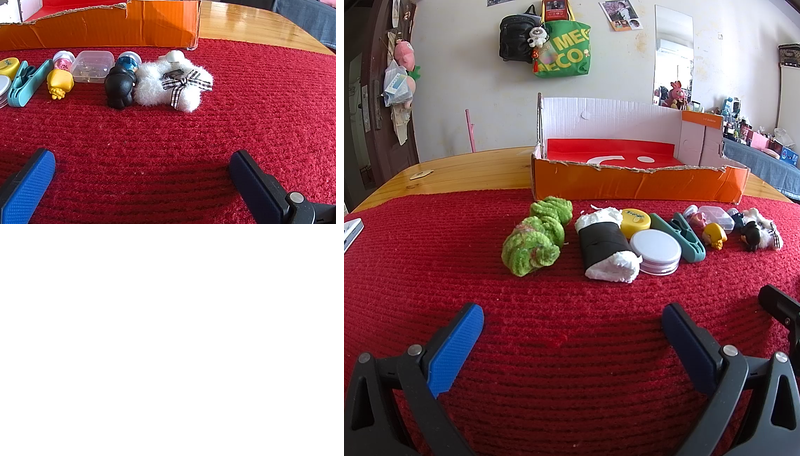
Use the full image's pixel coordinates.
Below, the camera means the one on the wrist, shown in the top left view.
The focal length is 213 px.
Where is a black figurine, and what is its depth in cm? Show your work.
Position in the image: (122, 87)
Opposite edges: (106, 76), (136, 83)
Span in the image = sqrt((136 - 106)**2 + (83 - 76)**2) = 31 px
Actual span ~ 2.1 cm
Depth = focal length * actual span / span in the image = 213 * 2.1 / 31 = 14.4 cm
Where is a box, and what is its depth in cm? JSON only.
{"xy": [88, 26], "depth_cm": 19.8}
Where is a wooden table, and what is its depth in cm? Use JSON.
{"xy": [245, 16], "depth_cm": 38.2}
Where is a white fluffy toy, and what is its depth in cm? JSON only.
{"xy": [173, 85], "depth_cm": 14.4}
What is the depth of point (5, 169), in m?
0.101
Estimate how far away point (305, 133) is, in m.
0.125
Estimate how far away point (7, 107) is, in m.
0.144
